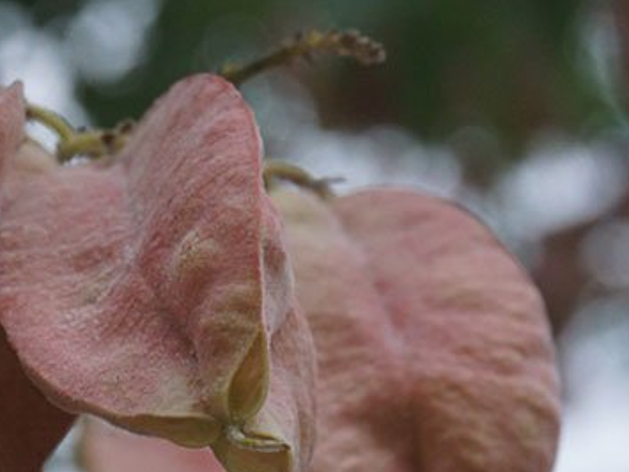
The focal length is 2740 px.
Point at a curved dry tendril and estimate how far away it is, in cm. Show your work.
Position in the image: (309, 50)
Opposite edges: (220, 68), (380, 43)
Apparent span = sqrt((380 - 220)**2 + (68 - 43)**2) = 162 px
Real span ~ 1.7 cm
Distance from the camera = focal length * real span / apparent span = 2740 * 1.7 / 162 = 28.8 cm
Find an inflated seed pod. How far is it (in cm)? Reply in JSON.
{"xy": [411, 398], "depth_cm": 28.0}
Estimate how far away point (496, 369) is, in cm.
28.2
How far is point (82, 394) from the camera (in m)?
0.25
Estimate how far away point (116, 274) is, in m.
0.26
